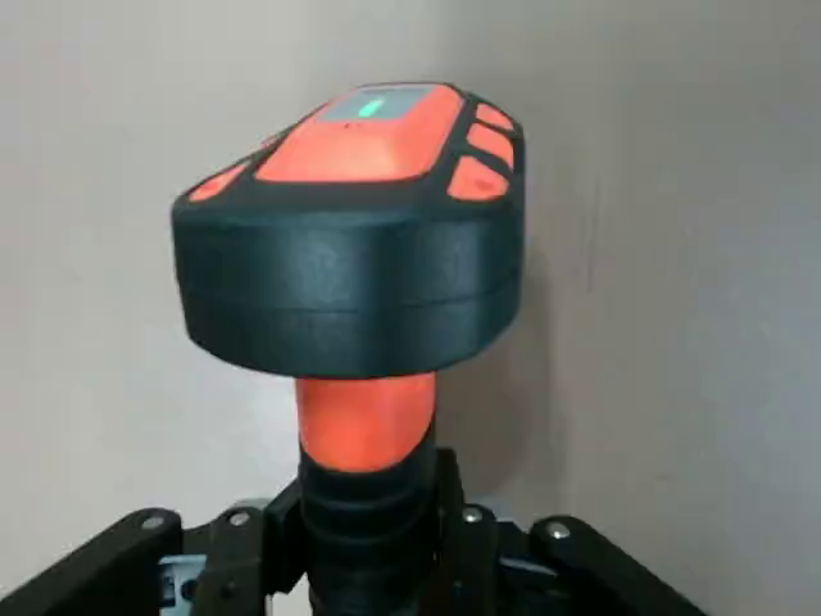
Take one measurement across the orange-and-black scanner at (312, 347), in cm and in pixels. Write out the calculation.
Physical span ~ 4.8 cm
Endpoints: (203, 347), (484, 347)
Span in the image = 484 - 203 = 281 px
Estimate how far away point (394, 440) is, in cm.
10.6
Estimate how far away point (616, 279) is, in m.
0.201
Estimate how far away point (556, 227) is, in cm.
20.0
